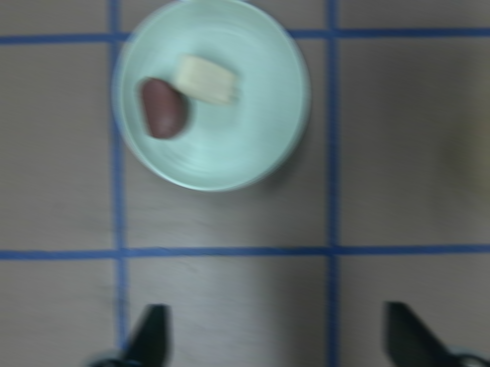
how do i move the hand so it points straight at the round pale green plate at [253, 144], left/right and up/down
0.6 cm to the left; 7.7 cm up
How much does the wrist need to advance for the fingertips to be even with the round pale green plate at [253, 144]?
24.3 cm
